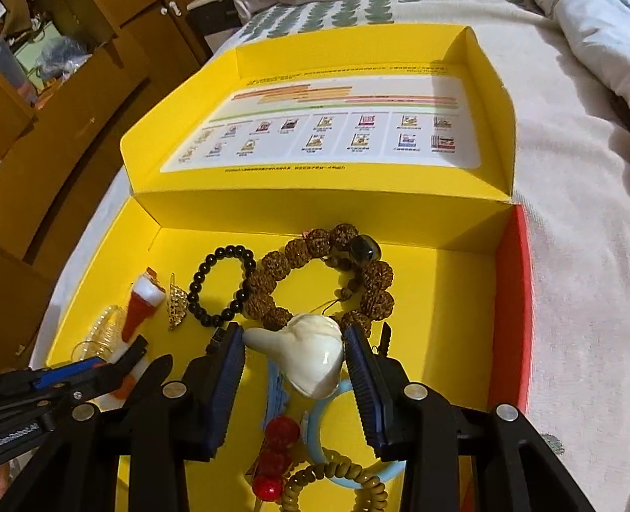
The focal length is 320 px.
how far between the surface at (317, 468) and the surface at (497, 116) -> ~9.6 inches
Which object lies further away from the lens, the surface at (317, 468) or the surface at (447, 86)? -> Looks like the surface at (447, 86).
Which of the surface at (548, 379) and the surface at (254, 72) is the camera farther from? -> That would be the surface at (254, 72).
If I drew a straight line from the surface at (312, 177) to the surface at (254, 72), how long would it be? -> Estimated: 11.4 inches.
